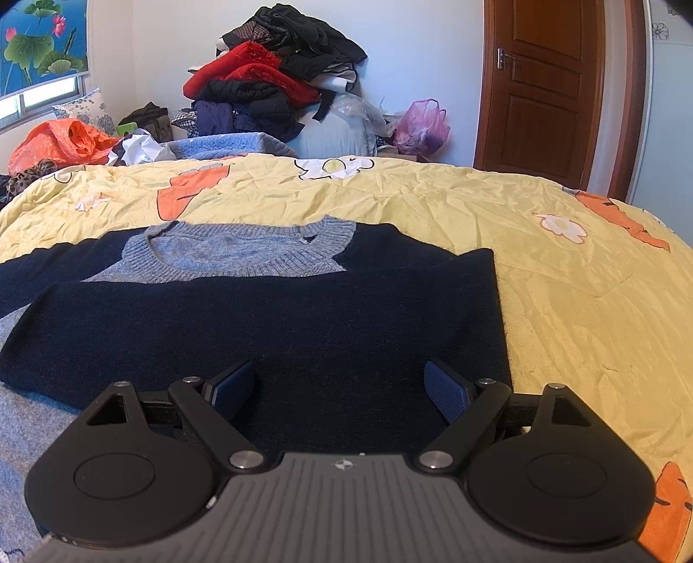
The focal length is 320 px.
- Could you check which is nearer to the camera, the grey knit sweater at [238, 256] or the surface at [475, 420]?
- The surface at [475, 420]
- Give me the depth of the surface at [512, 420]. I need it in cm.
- 8.1 cm
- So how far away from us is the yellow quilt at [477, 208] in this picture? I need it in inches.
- 11.9 in
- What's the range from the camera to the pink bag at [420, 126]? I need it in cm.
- 158.8 cm
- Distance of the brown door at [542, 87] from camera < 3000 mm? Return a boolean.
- True
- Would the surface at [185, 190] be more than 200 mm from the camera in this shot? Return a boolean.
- True
